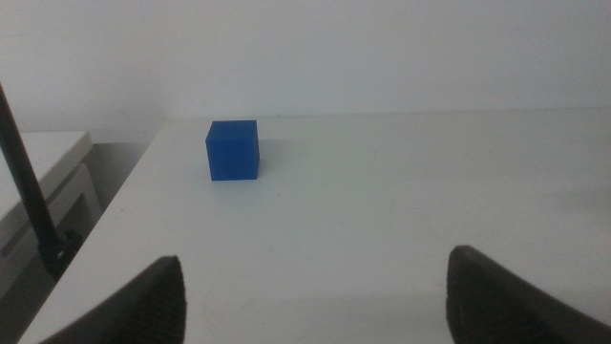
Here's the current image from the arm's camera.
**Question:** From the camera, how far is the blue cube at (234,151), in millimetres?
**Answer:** approx. 473 millimetres

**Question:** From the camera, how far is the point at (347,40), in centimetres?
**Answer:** approx. 60.0 centimetres

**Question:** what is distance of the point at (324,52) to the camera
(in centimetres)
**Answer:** approx. 60.8 centimetres

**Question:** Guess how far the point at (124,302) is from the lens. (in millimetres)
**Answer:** approx. 89 millimetres

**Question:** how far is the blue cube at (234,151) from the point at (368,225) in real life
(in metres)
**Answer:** approx. 0.169 metres

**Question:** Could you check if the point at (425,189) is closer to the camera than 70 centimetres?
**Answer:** yep

